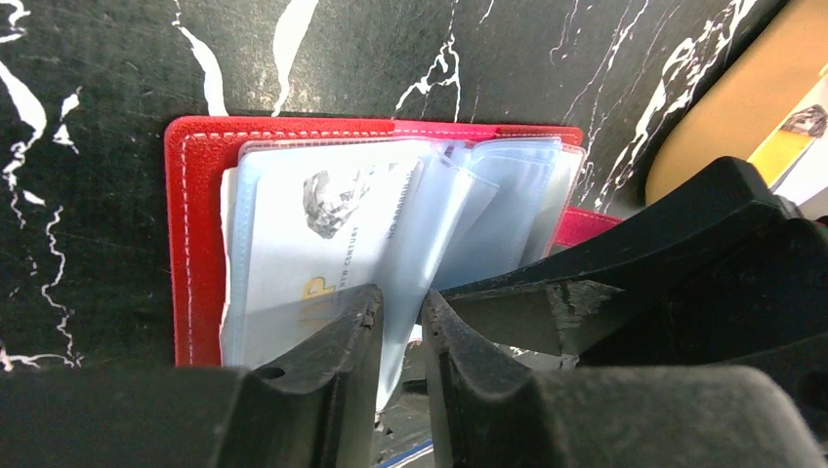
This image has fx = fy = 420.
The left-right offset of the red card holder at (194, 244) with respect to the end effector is 4.8 cm left.
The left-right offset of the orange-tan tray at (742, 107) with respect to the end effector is 17.8 cm right.
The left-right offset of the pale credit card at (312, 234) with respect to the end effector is 2.3 cm left.
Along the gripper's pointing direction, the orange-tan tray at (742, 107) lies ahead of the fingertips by 11.0 cm.
